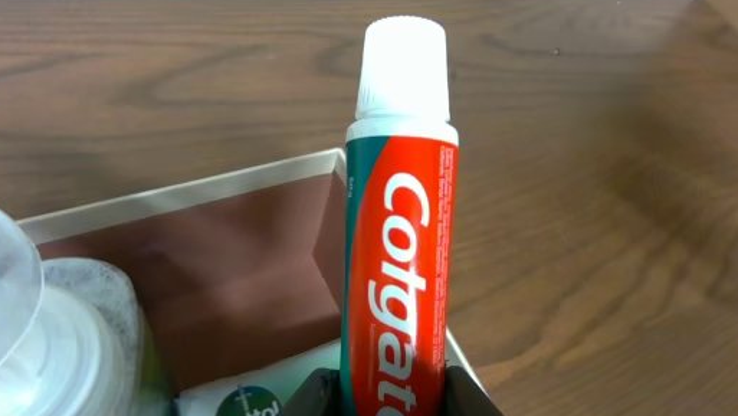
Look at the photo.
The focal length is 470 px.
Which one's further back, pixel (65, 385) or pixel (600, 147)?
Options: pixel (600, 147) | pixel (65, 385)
pixel (600, 147)
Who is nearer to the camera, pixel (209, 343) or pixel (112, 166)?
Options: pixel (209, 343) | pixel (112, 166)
pixel (209, 343)
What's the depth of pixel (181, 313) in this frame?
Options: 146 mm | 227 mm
227 mm
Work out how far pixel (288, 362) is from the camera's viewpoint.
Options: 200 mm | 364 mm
200 mm
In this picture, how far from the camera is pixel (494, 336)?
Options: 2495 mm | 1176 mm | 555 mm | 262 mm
262 mm
